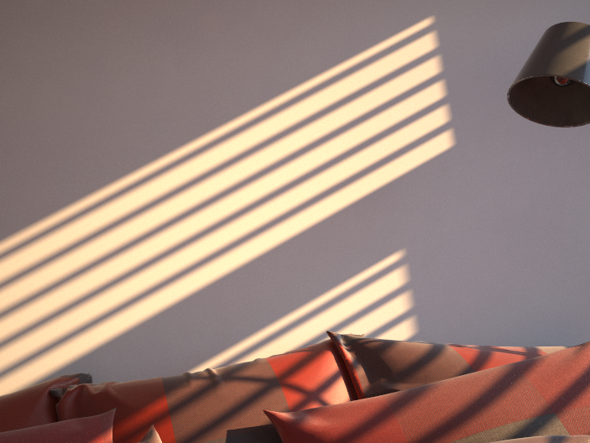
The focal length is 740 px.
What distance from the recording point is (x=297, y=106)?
207 centimetres

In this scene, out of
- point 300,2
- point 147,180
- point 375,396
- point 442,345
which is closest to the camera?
point 375,396

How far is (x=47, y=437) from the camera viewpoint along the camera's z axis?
4.64 ft

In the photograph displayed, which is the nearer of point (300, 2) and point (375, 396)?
point (375, 396)

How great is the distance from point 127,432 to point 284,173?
83 cm

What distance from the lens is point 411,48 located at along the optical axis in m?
2.16

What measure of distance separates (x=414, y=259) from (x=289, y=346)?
16.6 inches

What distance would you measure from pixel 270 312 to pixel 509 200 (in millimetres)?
751

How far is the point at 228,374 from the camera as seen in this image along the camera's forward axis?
1.66m

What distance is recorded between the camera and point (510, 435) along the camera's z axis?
1.36 meters

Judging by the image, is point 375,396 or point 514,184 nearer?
point 375,396

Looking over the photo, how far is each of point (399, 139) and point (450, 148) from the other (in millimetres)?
149

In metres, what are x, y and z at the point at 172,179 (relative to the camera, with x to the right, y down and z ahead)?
(-0.33, -0.11, 1.97)

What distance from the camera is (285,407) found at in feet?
5.21

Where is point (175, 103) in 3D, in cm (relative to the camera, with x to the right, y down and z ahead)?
(-32, -31, 200)

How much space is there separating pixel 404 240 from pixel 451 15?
662 mm

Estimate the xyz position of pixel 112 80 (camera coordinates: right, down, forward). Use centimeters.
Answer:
(-49, -37, 198)

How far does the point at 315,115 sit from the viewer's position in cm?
207

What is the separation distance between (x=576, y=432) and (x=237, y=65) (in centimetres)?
126

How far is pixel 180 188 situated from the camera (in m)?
1.97

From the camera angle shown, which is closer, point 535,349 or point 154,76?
point 535,349

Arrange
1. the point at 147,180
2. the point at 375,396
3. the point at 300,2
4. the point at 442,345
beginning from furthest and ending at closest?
the point at 300,2
the point at 147,180
the point at 442,345
the point at 375,396

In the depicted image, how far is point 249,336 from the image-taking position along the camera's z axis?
194cm
